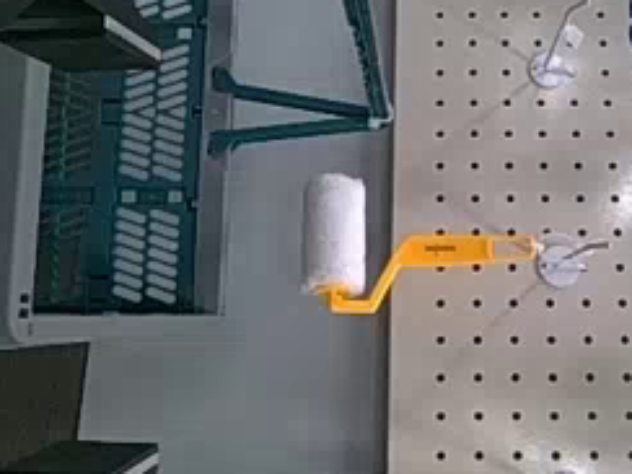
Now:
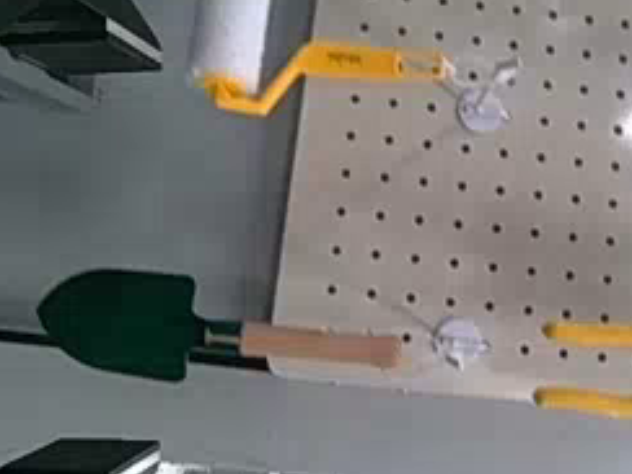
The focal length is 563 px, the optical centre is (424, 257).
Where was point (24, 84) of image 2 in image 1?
[177, 332]
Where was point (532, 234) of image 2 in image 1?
[624, 379]
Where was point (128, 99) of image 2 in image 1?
[226, 285]
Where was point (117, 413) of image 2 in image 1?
out of view
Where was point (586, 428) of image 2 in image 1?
out of view
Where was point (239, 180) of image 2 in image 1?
[336, 351]
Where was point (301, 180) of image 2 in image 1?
[399, 350]
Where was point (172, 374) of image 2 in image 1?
out of view
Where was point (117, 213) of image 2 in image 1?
[226, 396]
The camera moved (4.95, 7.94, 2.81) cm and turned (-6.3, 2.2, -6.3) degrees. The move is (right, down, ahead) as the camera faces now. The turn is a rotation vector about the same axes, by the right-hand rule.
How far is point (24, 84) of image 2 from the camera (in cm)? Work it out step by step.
Match in image 1: (177, 332)
Lens distortion: small
Corrected for the turn = (177, 332) rotated by (6.3, -2.2, 6.3) degrees = (149, 242)
Parallax in y = 242 - 84 = 158 px
Pixels from centre = 242 - 257 = -15 px
Depth = (focal length * move down - pixels from centre * move ahead) / parallax = (563 * 7.94 - (-15) * 2.81) / 158 = (4470.22 - (-42.15)) / 158 = 4512.37 / 158 = 28.6 cm
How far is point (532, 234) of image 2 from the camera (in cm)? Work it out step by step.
Match in image 1: (624, 379)
Lens distortion: small
Corrected for the turn = (624, 379) rotated by (6.3, -2.2, 6.3) degrees = (586, 334)
Parallax in y = 334 - 234 = 100 px
Pixels from centre = 334 - 257 = 77 px
Depth = (focal length * move down - pixels from centre * move ahead) / parallax = (563 * 7.94 - 77 * 2.81) / 100 = (4470.22 - 216.37) / 100 = 4253.85 / 100 = 42.5 cm
